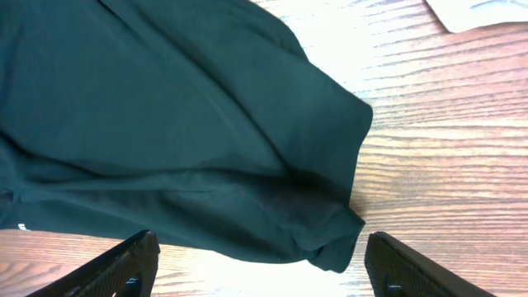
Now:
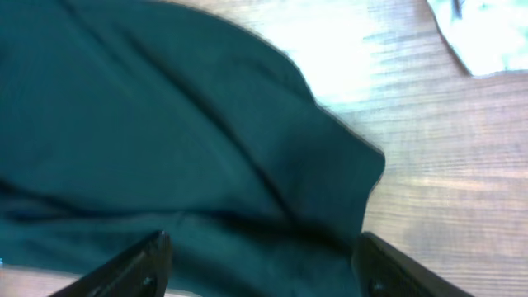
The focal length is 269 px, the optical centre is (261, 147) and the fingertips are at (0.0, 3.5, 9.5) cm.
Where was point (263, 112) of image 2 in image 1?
[262, 74]
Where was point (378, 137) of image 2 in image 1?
[366, 93]
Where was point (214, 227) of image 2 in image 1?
[220, 182]
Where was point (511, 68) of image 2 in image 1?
[485, 23]
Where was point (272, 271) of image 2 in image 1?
[273, 216]
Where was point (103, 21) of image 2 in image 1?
out of view
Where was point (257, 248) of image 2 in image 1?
[259, 198]
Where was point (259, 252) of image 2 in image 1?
[261, 201]
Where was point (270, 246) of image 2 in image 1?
[270, 196]
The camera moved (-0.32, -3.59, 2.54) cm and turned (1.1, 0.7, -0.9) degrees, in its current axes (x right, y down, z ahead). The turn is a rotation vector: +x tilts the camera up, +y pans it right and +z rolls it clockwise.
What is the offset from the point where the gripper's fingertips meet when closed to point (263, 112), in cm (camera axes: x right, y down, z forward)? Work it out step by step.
Match in image 1: (262, 74)
Lens distortion: small
With the camera's turn undone = (262, 74) rotated by (-1.1, -0.7, 0.9) degrees = (260, 80)
Parallax in y = 80 - 112 = -32 px
Pixels from centre = 80 - 147 = -67 px
Depth = (focal length × move down - pixels from centre × move ahead) / parallax = (269 × (-3.59) - (-67) × 2.54) / (-32) = (-965.71 - (-170.18)) / (-32) = -795.53 / (-32) = 24.9 cm
Right of the camera = (x - centre x) × depth / focal length = (263 - 261) × 24.9 / 269 = 0.2 cm
Down from the camera = (y - centre y) × depth / focal length = (112 - 147) × 24.9 / 269 = -3.2 cm
From the fingertips = (right, down, depth) - fingertips = (0.2, -3.2, 24.9) - (0.0, 3.5, 9.5) = (0.2, -6.7, 15.4) cm
If I closed now, would that point be between the fingertips? no
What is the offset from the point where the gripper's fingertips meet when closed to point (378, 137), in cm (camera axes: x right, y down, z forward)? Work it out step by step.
Match in image 1: (366, 93)
Lens distortion: small
With the camera's turn undone = (366, 93) rotated by (-1.1, -0.7, 0.9) degrees = (363, 100)
Parallax in y = 100 - 137 = -37 px
Pixels from centre = 100 - 147 = -47 px
Depth = (focal length × move down - pixels from centre × move ahead) / parallax = (269 × (-3.59) - (-47) × 2.54) / (-37) = (-965.71 - (-119.38)) / (-37) = -846.33 / (-37) = 22.9 cm
Right of the camera = (x - centre x) × depth / focal length = (378 - 261) × 22.9 / 269 = 10.0 cm
Down from the camera = (y - centre y) × depth / focal length = (137 - 147) × 22.9 / 269 = -0.9 cm
From the fingertips = (right, down, depth) - fingertips = (10.0, -0.9, 22.9) - (0.0, 3.5, 9.5) = (10.0, -4.4, 13.4) cm
If I closed now, would that point be between the fingertips? no
